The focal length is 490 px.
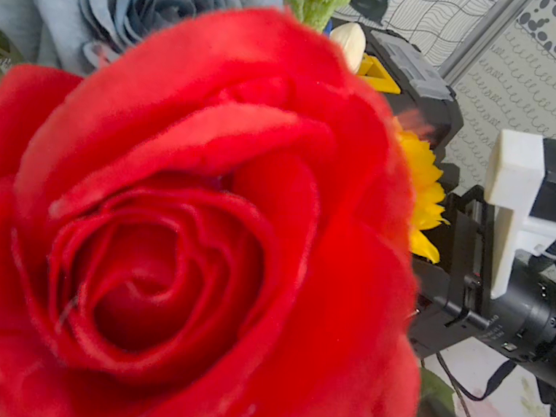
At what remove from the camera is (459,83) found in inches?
38.88

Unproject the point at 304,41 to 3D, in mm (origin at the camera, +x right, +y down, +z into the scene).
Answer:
(3, -21, 63)

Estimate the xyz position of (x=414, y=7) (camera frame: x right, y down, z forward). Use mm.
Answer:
(219, -310, 804)

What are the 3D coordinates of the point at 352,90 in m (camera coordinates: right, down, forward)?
(0.009, -0.014, 0.064)

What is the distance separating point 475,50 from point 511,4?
0.093 meters

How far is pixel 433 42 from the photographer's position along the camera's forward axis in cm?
90.2

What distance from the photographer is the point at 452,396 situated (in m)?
0.617

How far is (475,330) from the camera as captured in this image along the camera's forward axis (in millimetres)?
301

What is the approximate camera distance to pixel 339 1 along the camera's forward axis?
21.1cm

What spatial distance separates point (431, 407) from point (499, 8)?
3.112 ft

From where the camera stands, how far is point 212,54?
61 millimetres

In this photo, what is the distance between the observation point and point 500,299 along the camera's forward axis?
0.304 meters

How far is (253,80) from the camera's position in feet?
0.207

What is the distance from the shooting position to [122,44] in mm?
130
